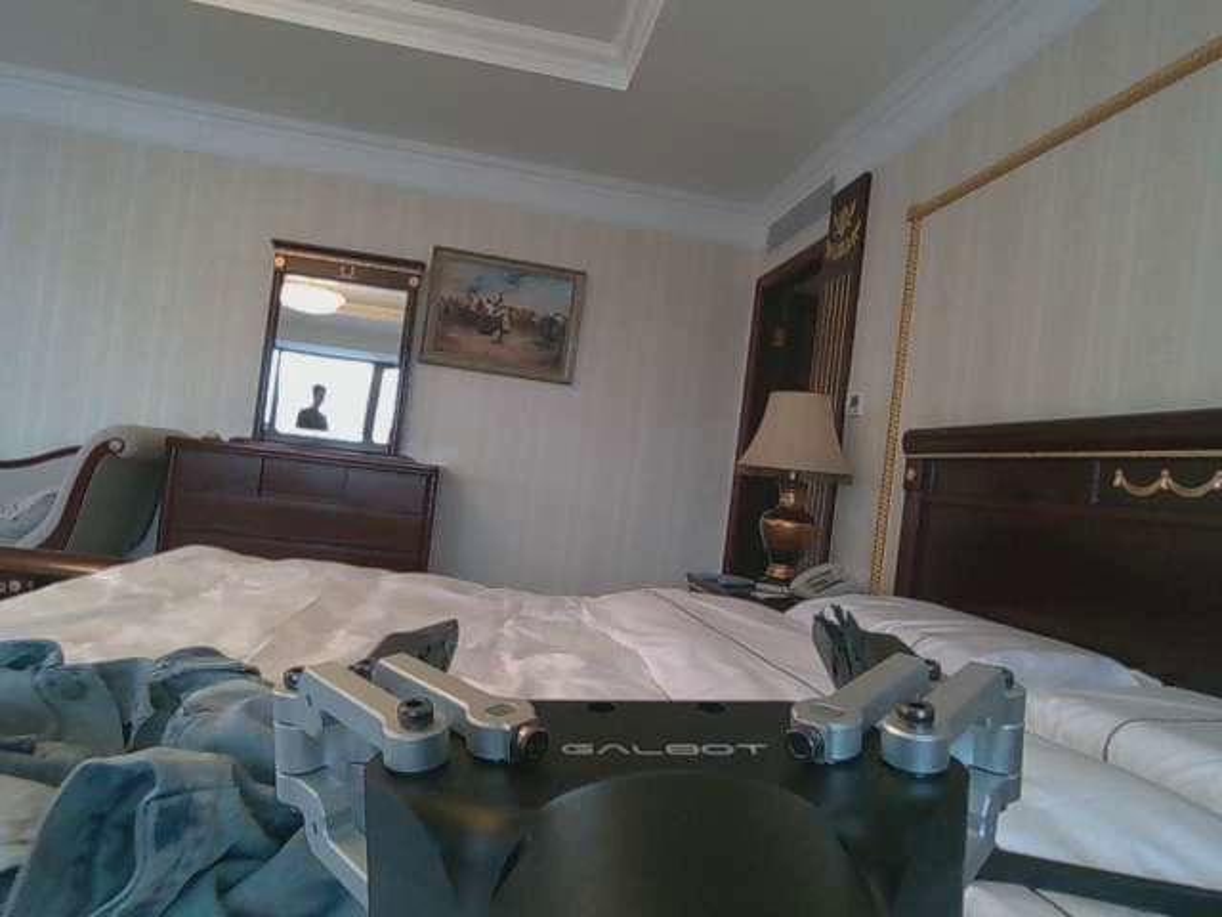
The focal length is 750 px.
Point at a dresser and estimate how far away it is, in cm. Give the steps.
Location: (239, 495)
Opposite edges: (166, 491), (432, 515)
Apparent size = sqrt((432 - 166)**2 + (515 - 491)**2) = 267 px
Physical size ~ 113.4 cm
Distance from the camera = focal length * physical size / apparent size = 750 * 113.4 / 267 = 318.5 cm
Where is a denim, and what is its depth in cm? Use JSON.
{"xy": [142, 759], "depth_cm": 40.2}
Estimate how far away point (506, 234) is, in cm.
393.1
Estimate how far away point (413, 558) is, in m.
3.375
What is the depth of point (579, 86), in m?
3.087
